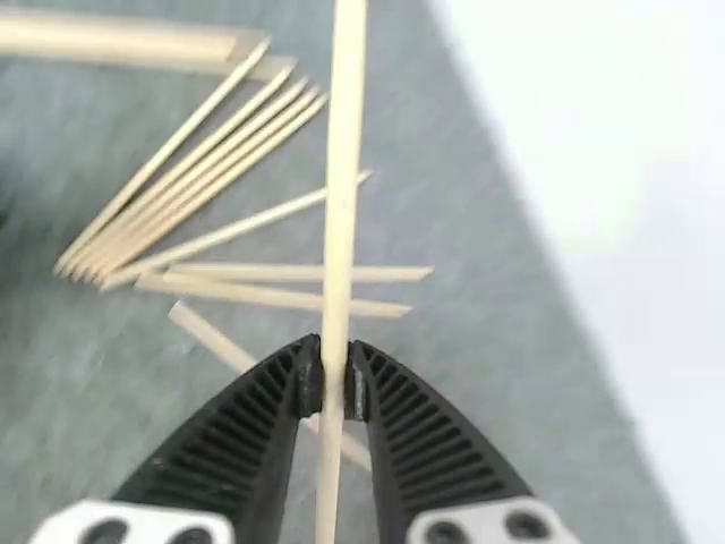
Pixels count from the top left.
Q1. Figure out whether the spot at pixel <386, 252> or the spot at pixel <42, 380> is nearer the camera.
A1. the spot at pixel <42, 380>

Q2. Less than 50 centimeters from the camera: is that where the spot at pixel <194, 379> is? True or false?
A2. true

Q3. Q: distance between the spot at pixel <42, 380> and the spot at pixel <92, 373>?
A3. 2.6 centimeters

Q4. How much distance separates the camera from the spot at pixel <382, 432>?
A4. 10.0 centimeters

Q5. Need depth of the spot at pixel <92, 373> from the camera.
A5. 31.3 centimeters

Q6. Roughly how far is the spot at pixel <684, 124> from the spot at pixel <386, 252> in the actual scene?
A6. 22.6 centimeters

Q7. does the spot at pixel <51, 465> sit further than 50 centimeters away from the lens
True or false?
A7. false

Q8. How far from the camera would you say the spot at pixel <684, 124> is?
A8. 33.5 centimeters

